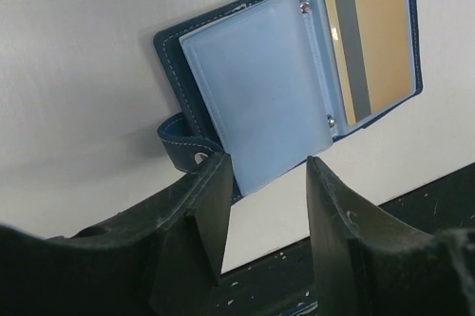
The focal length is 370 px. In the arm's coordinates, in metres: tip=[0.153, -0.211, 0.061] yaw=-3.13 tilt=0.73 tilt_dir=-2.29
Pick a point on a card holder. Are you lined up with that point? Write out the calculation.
Card holder: at (292, 67)
Where the gripper would land, going straight down: (226, 124)
Gap right in the image ≈ 0.039 m
Gap up in the image ≈ 0.024 m
Image right, in the arm's axes = (cos(yaw), sin(yaw)) = (cos(-3.13), sin(-3.13)) = (-1.000, -0.012)
Image up, in the arm's axes = (-sin(yaw), cos(yaw)) = (0.012, -1.000)
Move = gap right × image right + gap up × image up = 0.039 × (-1.000, -0.012) + 0.024 × (0.012, -1.000) = (-0.039, -0.024) m
New position = tip + move = (0.153, -0.211) + (-0.039, -0.024) = (0.114, -0.235) m
Length of the move = √((-0.039)² + (-0.024)²) = 0.046 m
Lined up (within 0.02 m)? 0.046 ≥ 0.02, so no
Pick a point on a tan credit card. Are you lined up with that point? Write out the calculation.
Tan credit card: at (366, 4)
Where the gripper would land, going straight down: (226, 124)
Gap right in the image ≈ 0.086 m
Gap up in the image ≈ 0.055 m
Image right, in the arm's axes = (cos(yaw), sin(yaw)) = (cos(-3.13), sin(-3.13)) = (-1.000, -0.012)
Image up, in the arm's axes = (-sin(yaw), cos(yaw)) = (0.012, -1.000)
Move = gap right × image right + gap up × image up = 0.086 × (-1.000, -0.012) + 0.055 × (0.012, -1.000) = (-0.085, -0.056) m
New position = tip + move = (0.153, -0.211) + (-0.085, -0.056) = (0.068, -0.267) m
Length of the move = √((-0.085)² + (-0.056)²) = 0.102 m
Lined up (within 0.02 m)? 0.102 ≥ 0.02, so no
